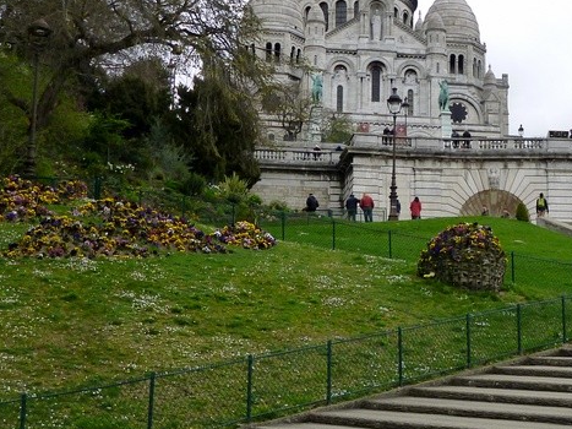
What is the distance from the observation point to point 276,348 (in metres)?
14.1

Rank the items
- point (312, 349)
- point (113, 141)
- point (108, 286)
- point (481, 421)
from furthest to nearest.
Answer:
point (113, 141)
point (108, 286)
point (312, 349)
point (481, 421)

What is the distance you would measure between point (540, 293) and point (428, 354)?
636 centimetres

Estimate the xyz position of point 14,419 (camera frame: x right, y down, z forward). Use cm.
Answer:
(-320, 246, 1107)

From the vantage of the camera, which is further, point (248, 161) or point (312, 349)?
point (248, 161)

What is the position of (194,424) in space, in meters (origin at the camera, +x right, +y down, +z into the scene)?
(-1.14, 2.67, 11.41)

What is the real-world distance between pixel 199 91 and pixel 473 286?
29.4 ft

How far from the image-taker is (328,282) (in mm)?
18444

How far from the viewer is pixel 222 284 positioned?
1736 cm

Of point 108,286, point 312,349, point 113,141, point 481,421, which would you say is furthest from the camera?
point 113,141

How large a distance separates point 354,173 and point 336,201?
119 inches

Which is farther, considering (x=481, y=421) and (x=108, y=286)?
(x=108, y=286)

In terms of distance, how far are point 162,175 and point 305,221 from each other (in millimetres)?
4745

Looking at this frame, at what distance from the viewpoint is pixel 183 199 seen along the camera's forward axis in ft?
80.7

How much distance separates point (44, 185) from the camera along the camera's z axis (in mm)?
21777

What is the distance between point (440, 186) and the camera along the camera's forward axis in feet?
127

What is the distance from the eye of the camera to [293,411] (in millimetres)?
11998

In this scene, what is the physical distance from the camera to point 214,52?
73.4ft

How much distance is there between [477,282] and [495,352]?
4565 mm

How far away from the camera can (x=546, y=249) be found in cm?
2666

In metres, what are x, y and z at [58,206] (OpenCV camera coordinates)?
(-5.06, -0.17, 20.87)

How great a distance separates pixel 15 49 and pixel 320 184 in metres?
18.3

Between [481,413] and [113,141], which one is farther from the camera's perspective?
[113,141]
